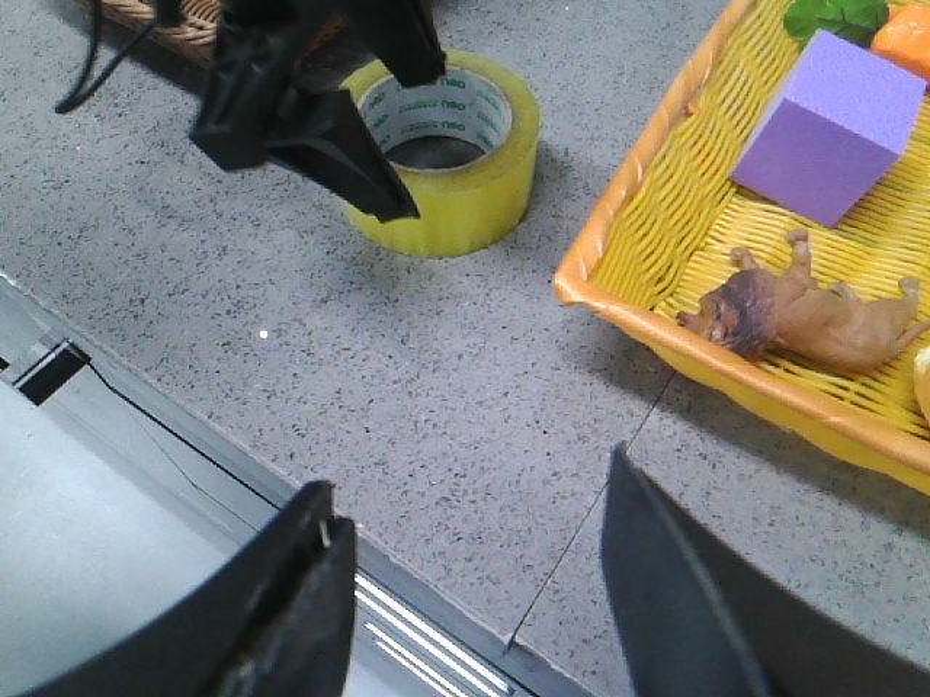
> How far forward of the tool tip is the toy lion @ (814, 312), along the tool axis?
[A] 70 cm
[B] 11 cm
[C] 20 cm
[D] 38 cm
C
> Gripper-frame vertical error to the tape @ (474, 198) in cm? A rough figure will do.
Up 1 cm
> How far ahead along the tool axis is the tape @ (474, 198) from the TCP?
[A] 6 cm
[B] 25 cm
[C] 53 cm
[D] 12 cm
B
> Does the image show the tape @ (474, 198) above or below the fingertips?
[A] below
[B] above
B
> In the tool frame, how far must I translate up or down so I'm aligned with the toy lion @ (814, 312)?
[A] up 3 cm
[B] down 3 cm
B
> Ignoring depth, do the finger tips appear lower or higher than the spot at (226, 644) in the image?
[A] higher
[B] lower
A
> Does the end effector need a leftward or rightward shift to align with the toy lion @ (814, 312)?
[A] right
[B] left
A
